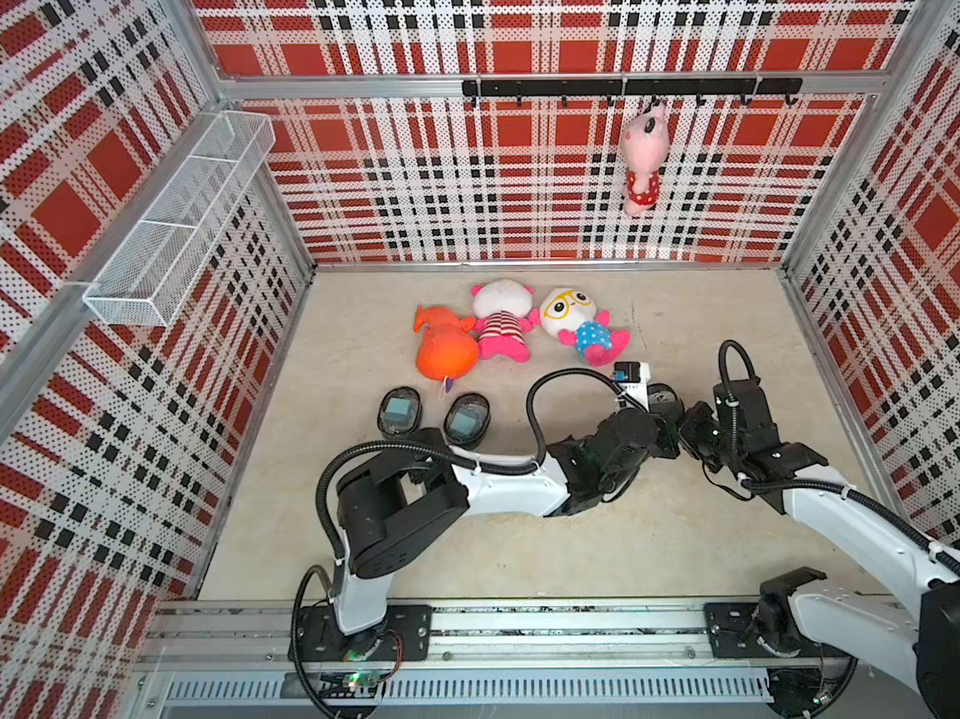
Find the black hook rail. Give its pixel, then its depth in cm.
(518, 88), 90.1 cm
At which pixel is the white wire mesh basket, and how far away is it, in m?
(207, 183), 0.838 m
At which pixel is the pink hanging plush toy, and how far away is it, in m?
(643, 142), 0.919 m
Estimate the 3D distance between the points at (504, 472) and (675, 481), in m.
0.470
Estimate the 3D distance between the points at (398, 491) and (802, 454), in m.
0.476
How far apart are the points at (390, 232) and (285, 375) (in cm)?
39.6
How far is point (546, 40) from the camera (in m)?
0.872
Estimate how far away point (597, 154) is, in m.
1.060
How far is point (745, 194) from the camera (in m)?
1.138
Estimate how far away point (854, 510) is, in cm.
52.6
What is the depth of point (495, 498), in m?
0.525
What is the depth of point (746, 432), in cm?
66.3
